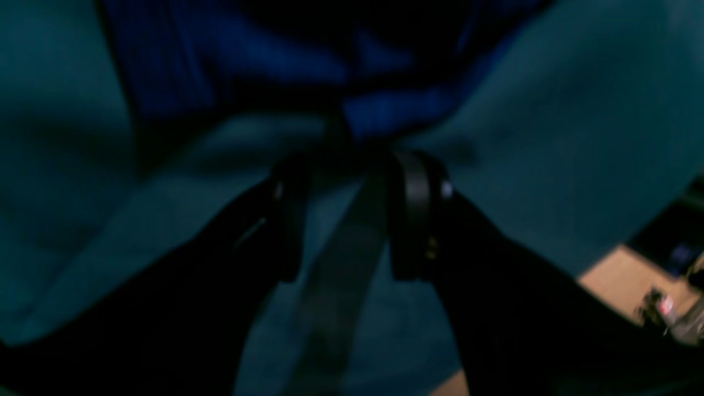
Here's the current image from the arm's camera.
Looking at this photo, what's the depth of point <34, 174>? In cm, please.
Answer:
Approximately 11.1 centimeters
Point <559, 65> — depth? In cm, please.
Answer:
Approximately 12.1 centimeters
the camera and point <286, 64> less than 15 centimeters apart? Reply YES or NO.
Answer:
YES
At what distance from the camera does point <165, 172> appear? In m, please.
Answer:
Approximately 0.116 meters
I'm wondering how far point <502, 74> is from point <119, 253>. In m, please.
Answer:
Approximately 0.176 meters
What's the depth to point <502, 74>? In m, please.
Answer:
Approximately 0.120 meters
